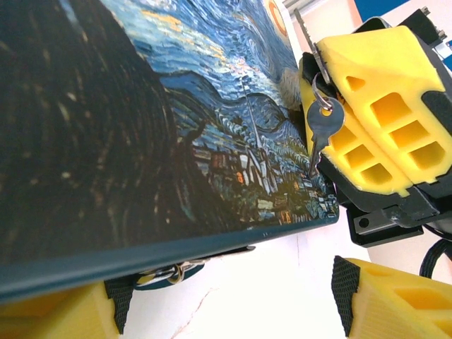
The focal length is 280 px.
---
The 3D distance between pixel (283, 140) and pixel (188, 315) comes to 10 cm.
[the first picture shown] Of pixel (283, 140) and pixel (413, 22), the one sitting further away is pixel (413, 22).
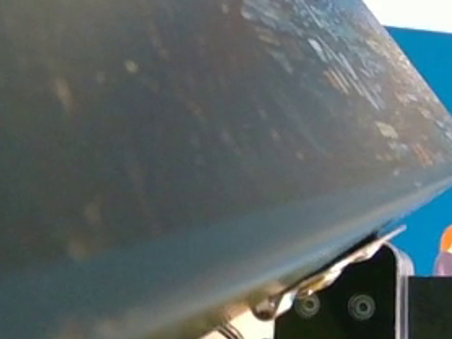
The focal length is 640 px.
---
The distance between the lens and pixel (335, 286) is 21 cm.
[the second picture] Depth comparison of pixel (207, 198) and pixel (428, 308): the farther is pixel (428, 308).
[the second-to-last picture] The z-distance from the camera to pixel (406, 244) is 51 cm.
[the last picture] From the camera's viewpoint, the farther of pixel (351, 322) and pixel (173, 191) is pixel (351, 322).
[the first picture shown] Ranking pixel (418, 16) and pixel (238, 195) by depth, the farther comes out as pixel (418, 16).
